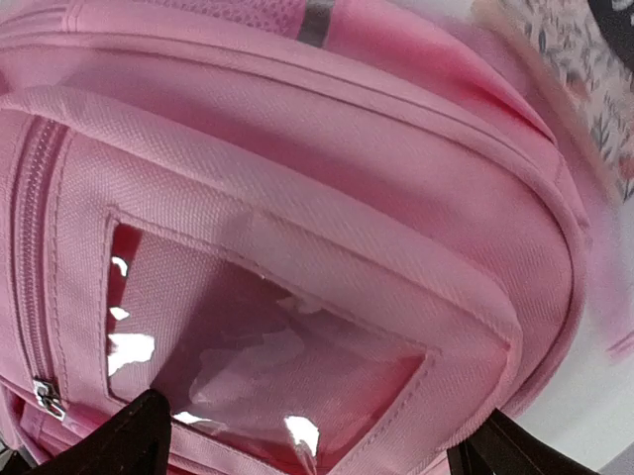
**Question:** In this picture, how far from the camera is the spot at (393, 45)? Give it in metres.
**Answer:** 0.107 m.

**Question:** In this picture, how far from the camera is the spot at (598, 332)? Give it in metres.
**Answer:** 0.152 m.

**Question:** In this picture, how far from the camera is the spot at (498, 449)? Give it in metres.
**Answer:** 0.062 m.

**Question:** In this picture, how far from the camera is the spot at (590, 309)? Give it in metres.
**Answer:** 0.151 m.

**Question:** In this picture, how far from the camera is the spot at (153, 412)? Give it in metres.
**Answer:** 0.084 m.

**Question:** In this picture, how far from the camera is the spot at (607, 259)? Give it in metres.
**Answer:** 0.143 m.

